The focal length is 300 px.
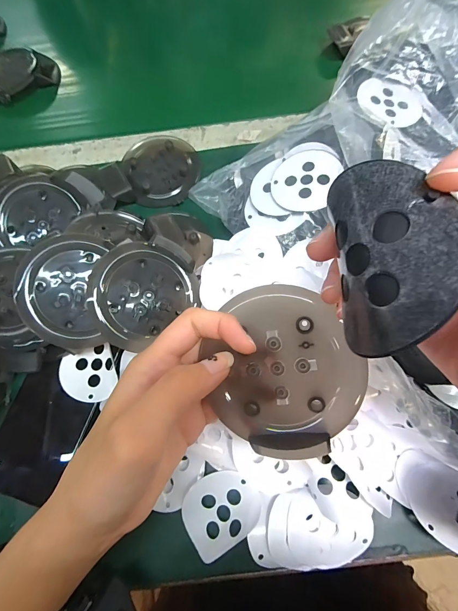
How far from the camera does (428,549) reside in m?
0.213

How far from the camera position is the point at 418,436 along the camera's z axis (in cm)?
22.6

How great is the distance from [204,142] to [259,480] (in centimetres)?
34.8

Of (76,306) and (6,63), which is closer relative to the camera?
(76,306)

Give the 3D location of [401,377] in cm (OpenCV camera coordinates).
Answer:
(12.9, 5.4, 22.6)

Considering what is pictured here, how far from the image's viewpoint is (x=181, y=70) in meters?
0.727

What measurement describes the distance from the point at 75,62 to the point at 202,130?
48.1 centimetres

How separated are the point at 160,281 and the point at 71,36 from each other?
25.42 inches

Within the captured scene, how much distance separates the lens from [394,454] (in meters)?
0.231

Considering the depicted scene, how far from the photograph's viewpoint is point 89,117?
70.6 centimetres

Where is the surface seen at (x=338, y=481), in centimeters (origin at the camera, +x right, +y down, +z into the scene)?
(7.6, 12.3, 21.0)

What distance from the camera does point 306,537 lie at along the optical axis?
0.206 m

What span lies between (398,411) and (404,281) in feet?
0.597

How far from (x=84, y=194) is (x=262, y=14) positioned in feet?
2.008

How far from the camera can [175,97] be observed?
2.546 feet

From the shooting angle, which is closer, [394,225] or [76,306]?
[394,225]

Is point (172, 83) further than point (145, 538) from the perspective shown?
Yes

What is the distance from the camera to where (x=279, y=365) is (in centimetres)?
16.6

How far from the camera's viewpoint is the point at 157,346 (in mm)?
156

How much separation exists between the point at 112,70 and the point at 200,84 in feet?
0.683

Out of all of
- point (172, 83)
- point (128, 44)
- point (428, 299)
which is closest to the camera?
point (428, 299)

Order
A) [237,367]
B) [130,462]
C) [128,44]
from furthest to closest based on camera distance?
[128,44]
[237,367]
[130,462]

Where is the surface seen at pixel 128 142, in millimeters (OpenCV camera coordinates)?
(-118, -190, 357)
